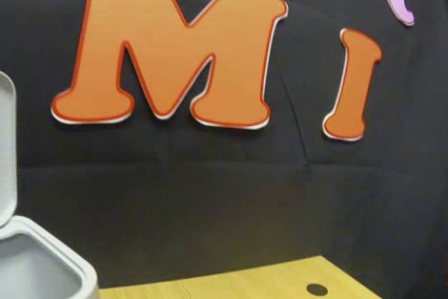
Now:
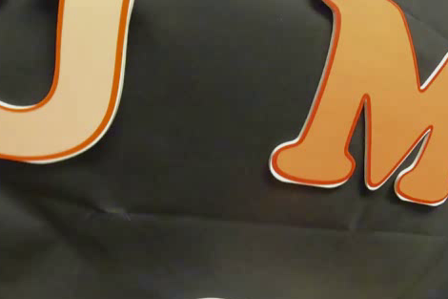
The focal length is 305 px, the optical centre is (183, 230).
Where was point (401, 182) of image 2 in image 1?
[197, 109]
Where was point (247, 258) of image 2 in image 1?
[66, 201]
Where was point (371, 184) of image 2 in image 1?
[160, 114]
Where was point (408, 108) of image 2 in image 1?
[177, 43]
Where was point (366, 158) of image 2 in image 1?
[144, 91]
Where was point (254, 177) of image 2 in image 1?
[49, 126]
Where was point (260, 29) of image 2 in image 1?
[29, 19]
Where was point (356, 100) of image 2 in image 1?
[117, 47]
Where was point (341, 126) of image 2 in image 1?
[108, 70]
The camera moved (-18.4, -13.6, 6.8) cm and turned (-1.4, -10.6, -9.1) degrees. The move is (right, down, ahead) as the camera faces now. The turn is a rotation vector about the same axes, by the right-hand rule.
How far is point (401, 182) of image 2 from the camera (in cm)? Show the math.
Match in image 1: (197, 109)
Lens distortion: too large to triangulate
Depth ≈ 36.6 cm
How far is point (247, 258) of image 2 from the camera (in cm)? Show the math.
Match in image 1: (66, 201)
Lens distortion: too large to triangulate
Depth ≈ 43.7 cm
